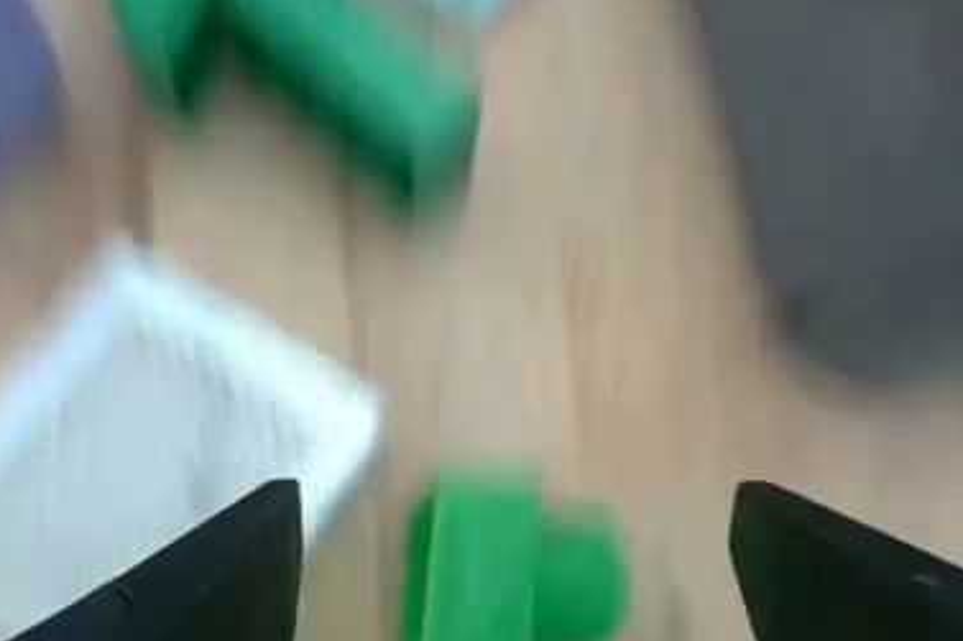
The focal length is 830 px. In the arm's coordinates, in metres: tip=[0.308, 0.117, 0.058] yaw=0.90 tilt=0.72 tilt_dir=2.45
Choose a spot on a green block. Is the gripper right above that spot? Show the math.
Green block: at (501, 639)
Spot straight below the gripper: (505, 547)
Error right in the picture ≈ -0.001 m
Error up in the picture ≈ -0.015 m
Picture right, in the arm's axes = (cos(yaw), sin(yaw)) = (cos(0.90), sin(0.90)) = (0.622, 0.783)
Picture up, in the arm's axes = (-sin(yaw), cos(yaw)) = (-0.783, 0.622)
Move = error right × picture right + error up × picture up = -0.001 × (0.622, 0.783) + (-0.015) × (-0.783, 0.622) = (0.011, -0.010) m
New position = tip + move = (0.308, 0.117) + (0.011, -0.010) = (0.319, 0.107) m
Length of the move = √(0.011² + (-0.010)²) = 0.015 m
Lined up (within 0.02 m)? 0.015 < 0.02, so yes
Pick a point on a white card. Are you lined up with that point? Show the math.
White card: at (95, 486)
Spot straight below the gripper: (505, 547)
Error right in the picture ≈ -0.073 m
Error up in the picture ≈ 0.011 m
Picture right, in the arm's axes = (cos(yaw), sin(yaw)) = (cos(0.90), sin(0.90)) = (0.622, 0.783)
Picture up, in the arm's axes = (-sin(yaw), cos(yaw)) = (-0.783, 0.622)
Move = error right × picture right + error up × picture up = -0.073 × (0.622, 0.783) + 0.011 × (-0.783, 0.622) = (-0.054, -0.050) m
New position = tip + move = (0.308, 0.117) + (-0.054, -0.050) = (0.254, 0.067) m
Length of the move = √((-0.054)² + (-0.050)²) = 0.074 m
Lined up (within 0.02 m)? 0.074 ≥ 0.02, so no
